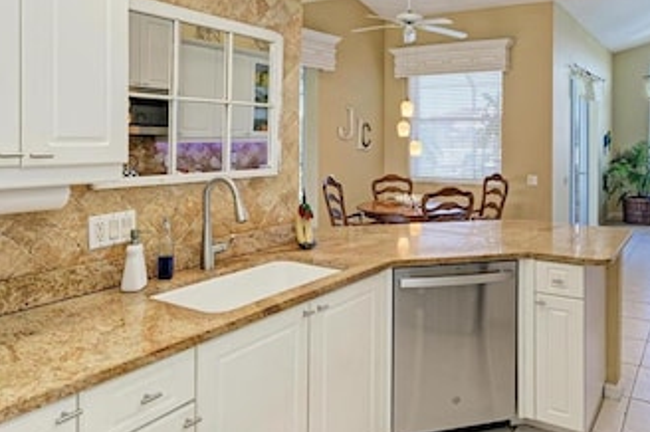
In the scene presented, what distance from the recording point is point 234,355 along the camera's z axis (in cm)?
177

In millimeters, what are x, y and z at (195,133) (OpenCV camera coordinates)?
(-561, -384, 2420)

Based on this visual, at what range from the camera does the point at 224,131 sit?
8.32 ft

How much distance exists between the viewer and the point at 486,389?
103 inches

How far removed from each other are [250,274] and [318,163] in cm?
347

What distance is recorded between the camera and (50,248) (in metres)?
2.01

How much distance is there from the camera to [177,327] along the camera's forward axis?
1.70m

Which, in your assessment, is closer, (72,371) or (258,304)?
(72,371)

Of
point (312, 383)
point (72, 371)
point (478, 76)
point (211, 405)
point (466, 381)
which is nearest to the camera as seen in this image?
point (72, 371)

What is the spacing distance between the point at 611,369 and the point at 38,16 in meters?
3.15

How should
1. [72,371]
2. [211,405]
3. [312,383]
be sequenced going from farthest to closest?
[312,383], [211,405], [72,371]

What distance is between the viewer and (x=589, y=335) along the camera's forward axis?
247cm

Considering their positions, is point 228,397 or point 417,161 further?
point 417,161

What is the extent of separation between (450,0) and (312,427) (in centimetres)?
490

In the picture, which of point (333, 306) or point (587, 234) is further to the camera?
point (587, 234)

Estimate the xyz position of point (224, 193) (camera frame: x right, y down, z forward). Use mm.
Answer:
(-446, -125, 2550)

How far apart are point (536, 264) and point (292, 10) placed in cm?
183

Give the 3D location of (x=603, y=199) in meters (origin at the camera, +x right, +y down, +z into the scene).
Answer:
(5.02, -0.29, 8.73)

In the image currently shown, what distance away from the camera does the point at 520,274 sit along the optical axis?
253cm

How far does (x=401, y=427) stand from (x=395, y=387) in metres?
0.20

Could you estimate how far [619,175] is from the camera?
847 cm

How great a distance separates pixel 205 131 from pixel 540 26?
14.3 feet

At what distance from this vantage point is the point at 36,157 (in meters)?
1.62
